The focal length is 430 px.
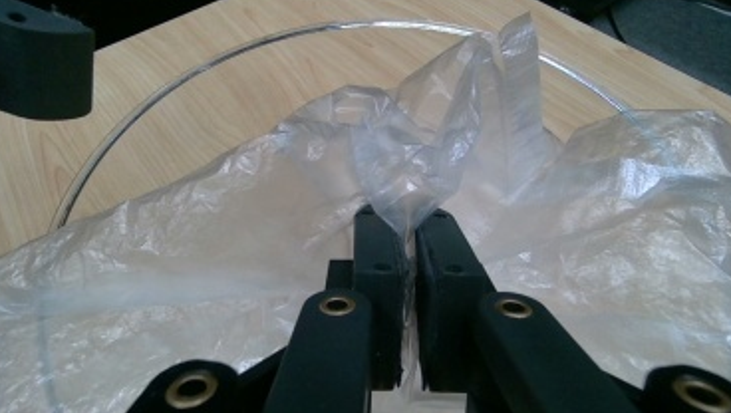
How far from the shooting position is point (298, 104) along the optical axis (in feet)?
1.205

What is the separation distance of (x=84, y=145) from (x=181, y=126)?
0.079 metres

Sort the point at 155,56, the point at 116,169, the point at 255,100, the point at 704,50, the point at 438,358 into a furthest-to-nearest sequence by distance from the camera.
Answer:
the point at 704,50, the point at 155,56, the point at 255,100, the point at 116,169, the point at 438,358

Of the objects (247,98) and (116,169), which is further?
(247,98)

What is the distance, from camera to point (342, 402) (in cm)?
5.1

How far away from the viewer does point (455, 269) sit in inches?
3.10

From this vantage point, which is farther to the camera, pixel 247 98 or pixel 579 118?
pixel 247 98

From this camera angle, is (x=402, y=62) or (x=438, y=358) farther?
(x=402, y=62)

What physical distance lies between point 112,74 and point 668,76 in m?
0.499

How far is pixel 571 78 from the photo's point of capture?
373 millimetres

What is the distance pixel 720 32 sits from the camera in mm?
1445

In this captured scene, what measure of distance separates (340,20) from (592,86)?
24.5cm

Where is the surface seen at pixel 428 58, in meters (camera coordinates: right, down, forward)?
(0.057, -0.136, 0.396)

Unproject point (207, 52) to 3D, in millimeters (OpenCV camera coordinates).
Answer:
(-153, -149, 417)

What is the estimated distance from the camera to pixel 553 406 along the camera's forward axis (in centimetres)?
5.0

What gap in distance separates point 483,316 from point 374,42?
38.6 cm

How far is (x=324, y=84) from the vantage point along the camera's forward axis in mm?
380

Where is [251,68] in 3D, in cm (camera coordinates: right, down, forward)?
(-10.6, -12.8, 39.9)

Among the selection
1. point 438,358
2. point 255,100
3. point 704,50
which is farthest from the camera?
point 704,50

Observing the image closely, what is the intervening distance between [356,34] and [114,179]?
0.253 meters

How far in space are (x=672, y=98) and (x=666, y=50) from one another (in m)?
1.347

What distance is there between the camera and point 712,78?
131.7cm

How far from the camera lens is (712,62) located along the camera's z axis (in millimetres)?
1362
